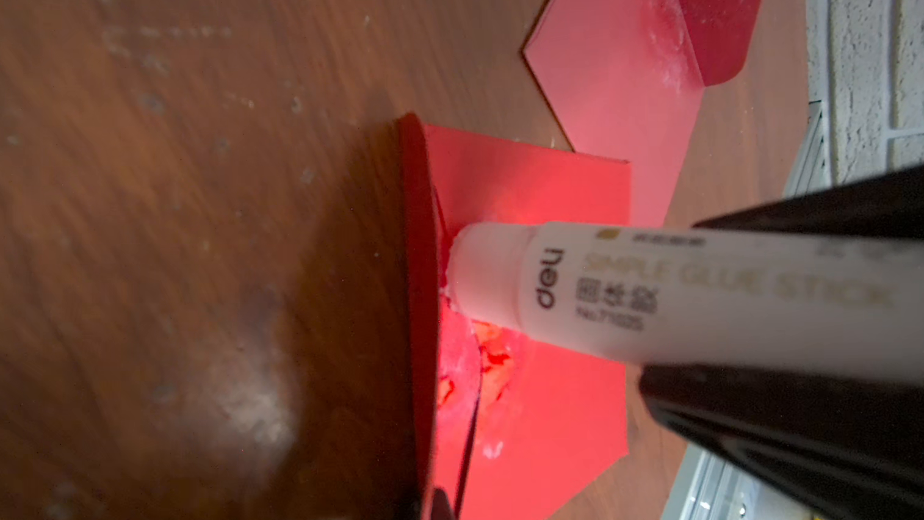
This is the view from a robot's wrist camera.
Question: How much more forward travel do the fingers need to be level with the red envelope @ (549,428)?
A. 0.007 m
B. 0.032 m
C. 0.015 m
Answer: B

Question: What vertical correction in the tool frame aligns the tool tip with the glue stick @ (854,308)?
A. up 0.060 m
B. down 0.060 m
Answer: A

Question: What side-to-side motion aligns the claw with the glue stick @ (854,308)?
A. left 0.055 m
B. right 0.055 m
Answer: B

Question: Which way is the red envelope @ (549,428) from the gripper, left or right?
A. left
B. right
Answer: B

